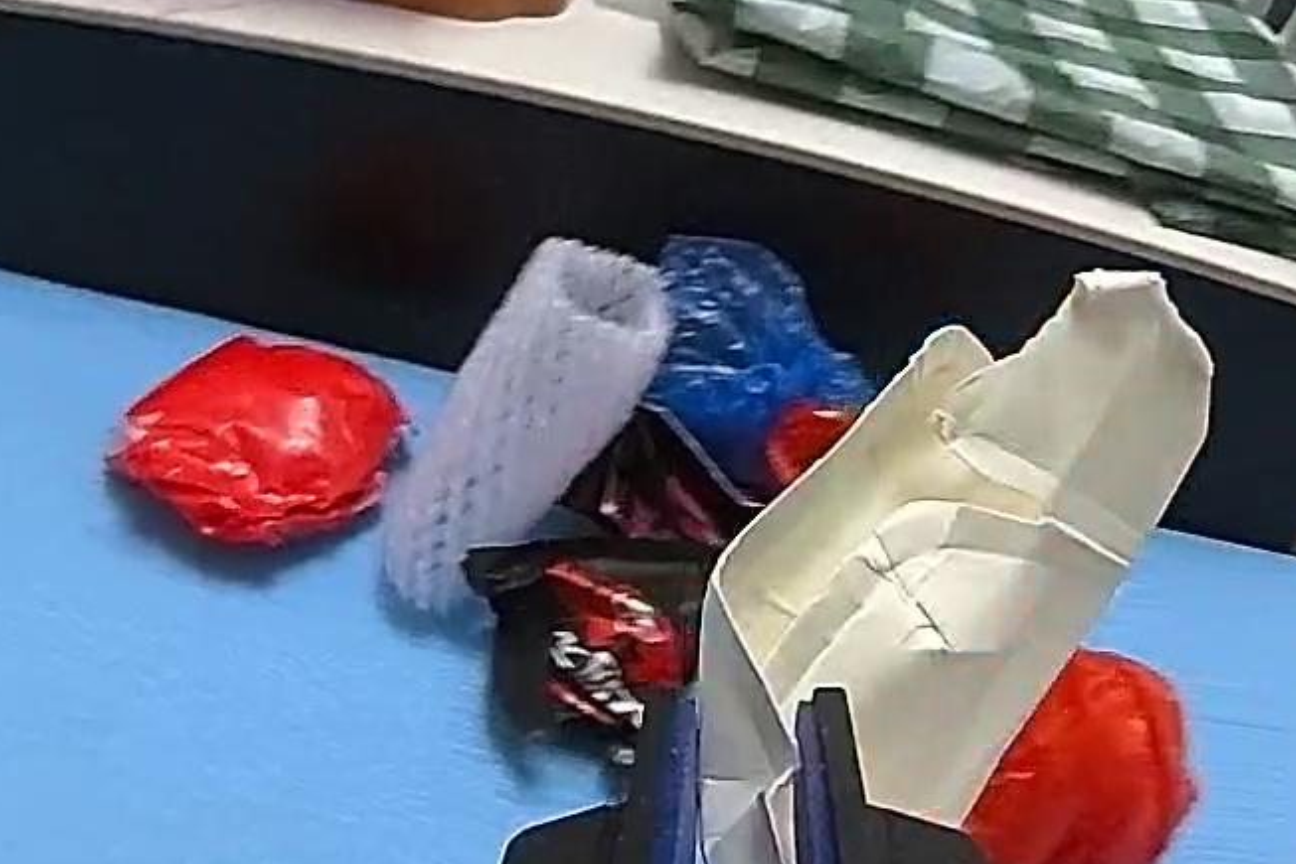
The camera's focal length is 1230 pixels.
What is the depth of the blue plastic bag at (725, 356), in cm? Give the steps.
Real size ≈ 4.8 cm
Edge pixels: (666, 411), (802, 288)
Size in the image = √((802 - 666)² + (411 - 288)²) = 183 px
Distance from the camera = focal length × real size / size in the image = 1230 × 4.8 / 183 = 32.3 cm
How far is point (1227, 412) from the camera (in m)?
0.371
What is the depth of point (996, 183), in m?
0.341
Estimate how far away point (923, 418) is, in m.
0.136
